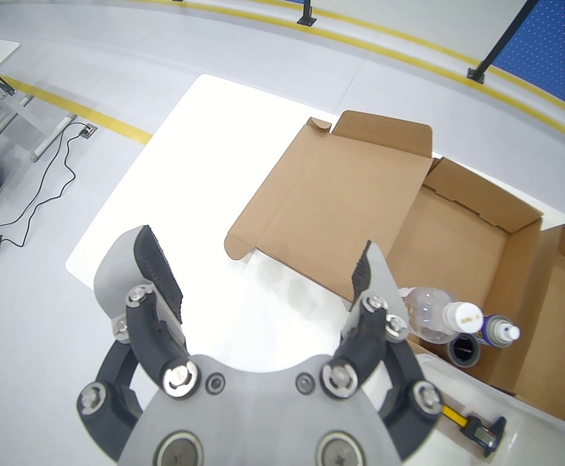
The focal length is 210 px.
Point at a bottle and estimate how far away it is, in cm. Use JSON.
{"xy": [438, 317], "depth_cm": 22.3}
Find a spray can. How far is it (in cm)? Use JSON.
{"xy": [493, 330], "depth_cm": 26.5}
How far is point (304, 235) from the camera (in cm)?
38.8
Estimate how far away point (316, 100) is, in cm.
151.7
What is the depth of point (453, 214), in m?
0.405
